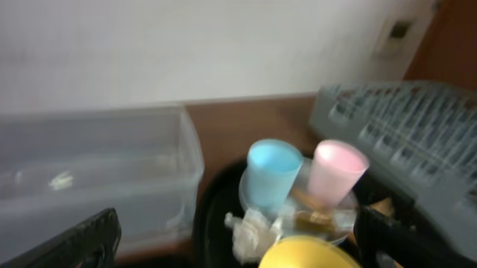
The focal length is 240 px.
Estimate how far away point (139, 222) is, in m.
0.296
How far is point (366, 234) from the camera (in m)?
0.088
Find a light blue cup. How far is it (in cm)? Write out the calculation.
Location: (273, 157)
Edges: (248, 164), (292, 184)
Size in pixels = √((292 − 248)² + (184 − 164)²) = 48 px
Physical size ≈ 6.9 cm
Depth = focal length × physical size ÷ size in pixels = 240 × 6.9 ÷ 48 = 34.5 cm
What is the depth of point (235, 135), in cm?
56.7
